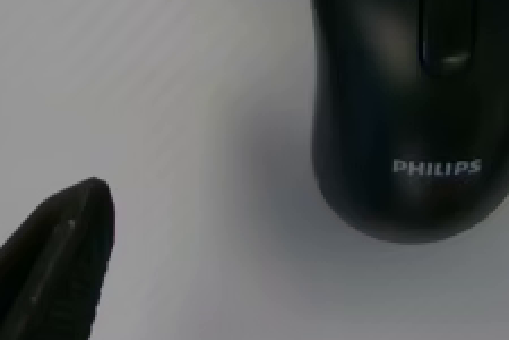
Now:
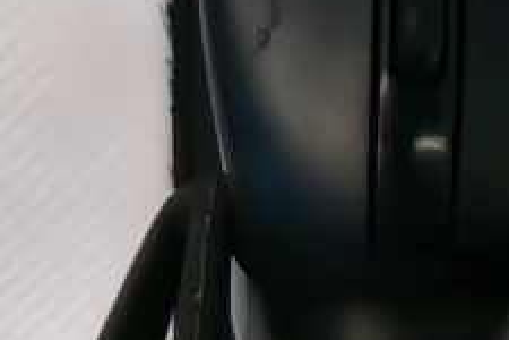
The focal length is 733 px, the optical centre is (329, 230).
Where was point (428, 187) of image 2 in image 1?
moved
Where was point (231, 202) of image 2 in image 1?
on the gripper
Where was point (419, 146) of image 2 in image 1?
moved
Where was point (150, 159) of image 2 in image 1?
out of view
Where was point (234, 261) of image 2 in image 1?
on the gripper
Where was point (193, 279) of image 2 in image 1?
on the gripper
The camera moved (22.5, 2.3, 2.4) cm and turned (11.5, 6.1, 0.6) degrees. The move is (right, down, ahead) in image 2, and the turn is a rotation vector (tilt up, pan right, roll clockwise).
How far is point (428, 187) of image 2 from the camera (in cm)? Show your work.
Match in image 1: it moved, so can't triangulate
Depth by eye ~ 10.0 cm
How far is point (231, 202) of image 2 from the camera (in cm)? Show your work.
Match in image 1: it moves with the camera, so can't triangulate
Depth by eye ~ 11.1 cm
